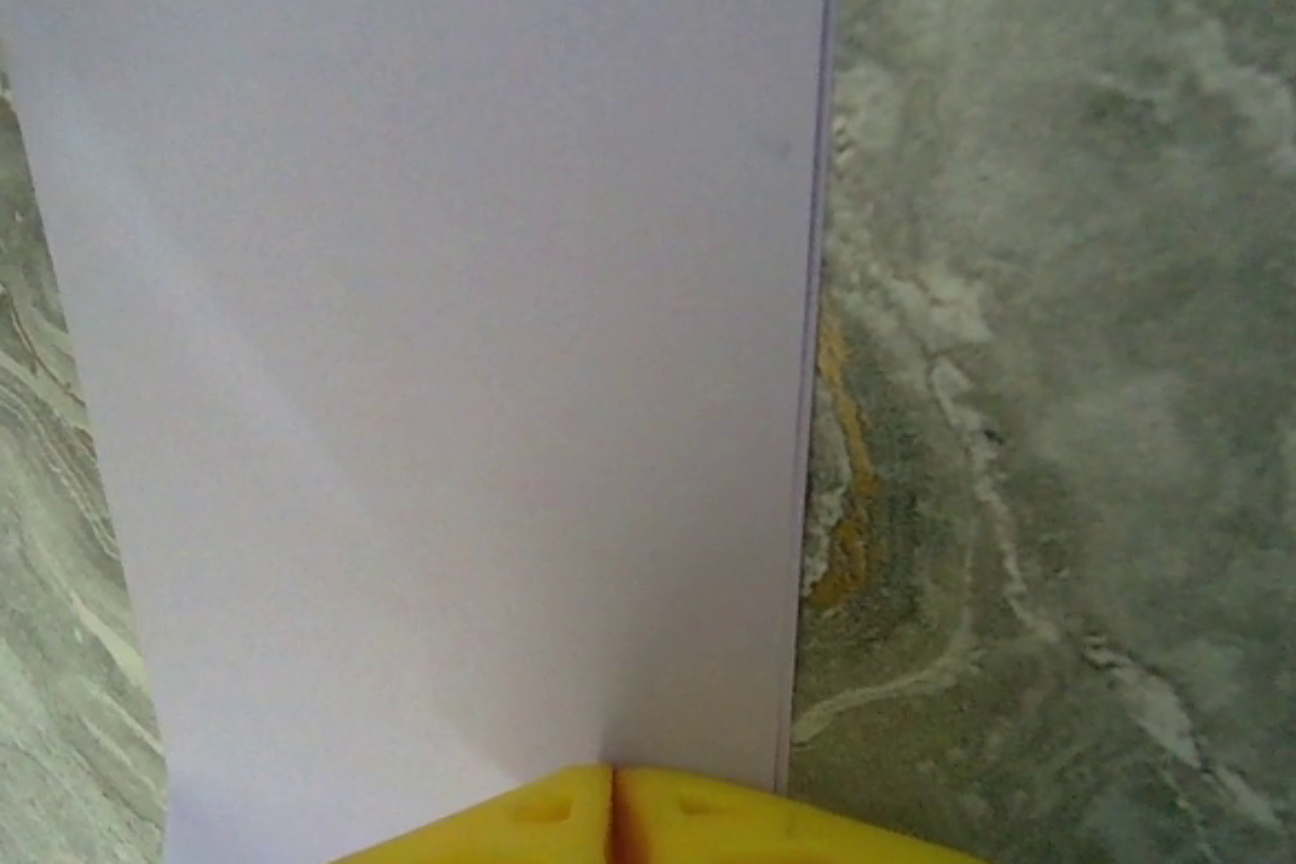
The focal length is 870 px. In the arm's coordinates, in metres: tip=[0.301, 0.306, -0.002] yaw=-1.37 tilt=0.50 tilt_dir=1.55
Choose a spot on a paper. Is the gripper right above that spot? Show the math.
Paper: pixel (432, 230)
Going straight down, the gripper lands at: (642, 800)
Offset right in the picture ≈ -0.019 m
Offset up in the picture ≈ 0.060 m
Picture right, in the arm's axes = (cos(yaw), sin(yaw)) = (cos(-1.37), sin(-1.37)) = (0.199, -0.980)
Picture up, in the arm's axes = (-sin(yaw), cos(yaw)) = (0.980, 0.199)
Move = offset right * picture right + offset up * picture up = -0.019 * (0.199, -0.980) + 0.060 * (0.980, 0.199) = (0.055, 0.031) m
New position = tip + move = (0.301, 0.306) + (0.055, 0.031) = (0.356, 0.337) m
Length of the move = sqrt(0.055^2 + 0.031^2) = 0.063 m
Lined up (within 0.02 m)? 0.063 >= 0.02, so no
